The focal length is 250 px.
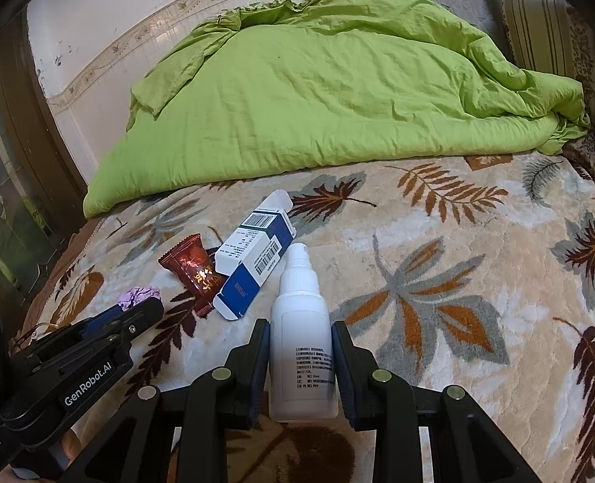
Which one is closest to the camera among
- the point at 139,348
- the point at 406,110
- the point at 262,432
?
the point at 262,432

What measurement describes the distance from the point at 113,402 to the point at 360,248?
11.25 inches

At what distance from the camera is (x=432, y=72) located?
1.229 ft

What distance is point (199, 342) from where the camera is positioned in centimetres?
19.3

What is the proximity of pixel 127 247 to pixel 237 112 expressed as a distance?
0.988ft

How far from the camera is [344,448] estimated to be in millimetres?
109

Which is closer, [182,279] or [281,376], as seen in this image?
[281,376]

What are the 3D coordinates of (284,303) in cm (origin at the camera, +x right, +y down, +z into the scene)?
(-0.6, 2.9, 11.4)

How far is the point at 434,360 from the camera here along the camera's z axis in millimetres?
137

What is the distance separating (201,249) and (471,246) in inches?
10.32

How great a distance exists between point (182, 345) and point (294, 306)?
0.144 m

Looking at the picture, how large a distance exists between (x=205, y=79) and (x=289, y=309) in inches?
20.14

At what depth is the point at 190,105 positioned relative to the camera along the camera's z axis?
16.21 inches

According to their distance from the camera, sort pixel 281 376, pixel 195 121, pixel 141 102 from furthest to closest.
pixel 141 102
pixel 195 121
pixel 281 376

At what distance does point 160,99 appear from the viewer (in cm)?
41.7

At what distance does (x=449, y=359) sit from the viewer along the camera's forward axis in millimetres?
134

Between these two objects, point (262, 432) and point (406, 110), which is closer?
point (262, 432)

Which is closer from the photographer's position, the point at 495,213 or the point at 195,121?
the point at 495,213

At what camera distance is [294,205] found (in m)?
0.324

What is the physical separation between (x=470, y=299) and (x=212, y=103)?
1.620 feet

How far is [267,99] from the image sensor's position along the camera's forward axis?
0.396m

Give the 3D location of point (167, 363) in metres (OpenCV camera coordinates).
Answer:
(-0.116, 0.105, 0.179)

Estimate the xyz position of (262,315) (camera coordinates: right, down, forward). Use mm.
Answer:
(-30, 62, 204)
